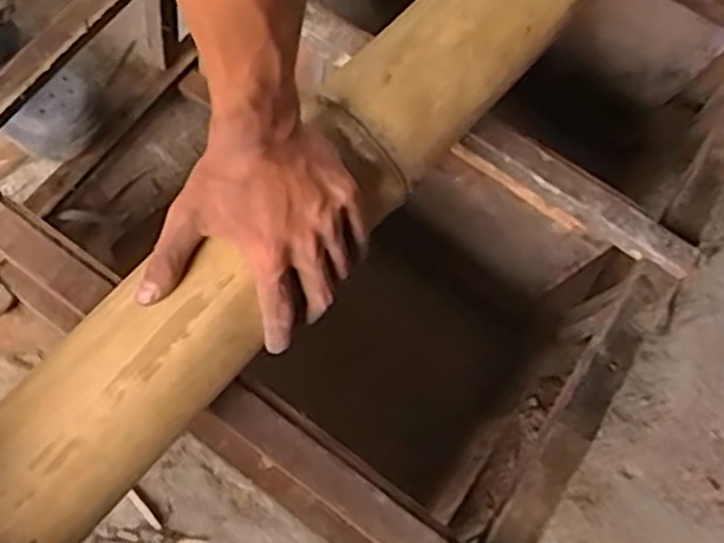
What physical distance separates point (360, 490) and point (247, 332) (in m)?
0.142

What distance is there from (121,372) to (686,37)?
2.160 ft

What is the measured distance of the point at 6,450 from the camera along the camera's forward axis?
1.466ft

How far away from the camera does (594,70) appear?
0.952m

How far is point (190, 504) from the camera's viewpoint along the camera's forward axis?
803 millimetres

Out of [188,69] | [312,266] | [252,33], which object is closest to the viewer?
[252,33]

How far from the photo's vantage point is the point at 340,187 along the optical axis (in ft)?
1.611

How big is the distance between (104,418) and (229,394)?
0.397 feet

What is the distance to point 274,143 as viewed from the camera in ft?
1.554

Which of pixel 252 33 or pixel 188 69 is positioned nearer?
pixel 252 33

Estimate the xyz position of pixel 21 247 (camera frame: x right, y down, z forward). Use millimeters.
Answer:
(-254, -18, 569)

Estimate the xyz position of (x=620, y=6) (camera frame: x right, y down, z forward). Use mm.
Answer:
(259, -273, 838)

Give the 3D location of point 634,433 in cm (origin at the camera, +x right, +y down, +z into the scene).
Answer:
(27.0, 16.0, 88.7)

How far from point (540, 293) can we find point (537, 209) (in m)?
0.162

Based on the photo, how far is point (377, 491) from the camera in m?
0.570

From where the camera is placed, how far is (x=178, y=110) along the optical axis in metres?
0.928

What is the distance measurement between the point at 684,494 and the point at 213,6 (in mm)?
727

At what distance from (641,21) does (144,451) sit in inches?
26.14

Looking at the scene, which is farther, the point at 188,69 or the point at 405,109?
the point at 188,69

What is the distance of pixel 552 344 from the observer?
894 millimetres

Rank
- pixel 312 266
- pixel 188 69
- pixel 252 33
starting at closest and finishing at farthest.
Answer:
pixel 252 33, pixel 312 266, pixel 188 69

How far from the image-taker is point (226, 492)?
0.814m
